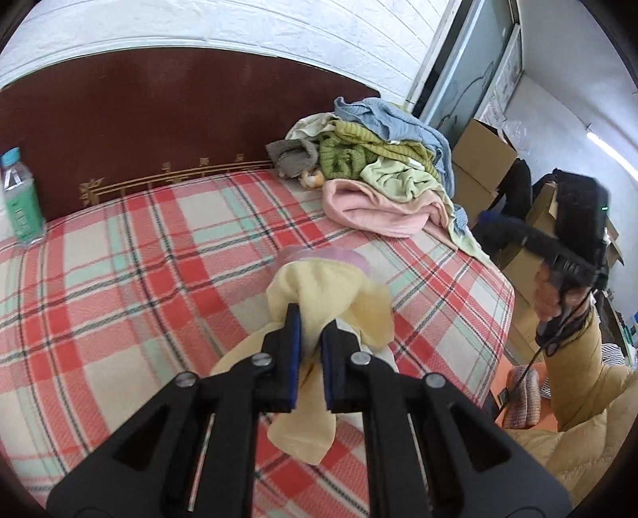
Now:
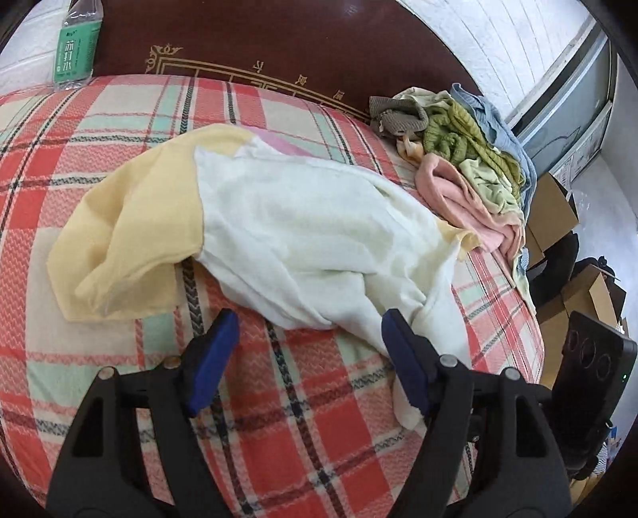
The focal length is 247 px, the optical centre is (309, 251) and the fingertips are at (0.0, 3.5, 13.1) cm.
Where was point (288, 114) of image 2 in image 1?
[202, 204]
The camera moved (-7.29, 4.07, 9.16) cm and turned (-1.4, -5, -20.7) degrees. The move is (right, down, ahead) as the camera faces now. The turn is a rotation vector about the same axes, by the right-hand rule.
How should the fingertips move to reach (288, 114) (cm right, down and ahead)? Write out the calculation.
Same point in image 1: (202, 204)
Lens distortion: too large to triangulate
Depth ≈ 27.5 cm
Right of the camera ≈ -2.6 cm
Down from the camera ≈ -17.3 cm
From the fingertips = (right, down, depth) − fingertips = (-2.6, -17.3, 27.5) − (0.0, 3.5, 13.1) = (-2.6, -20.8, 14.4) cm
Between the fingers? no
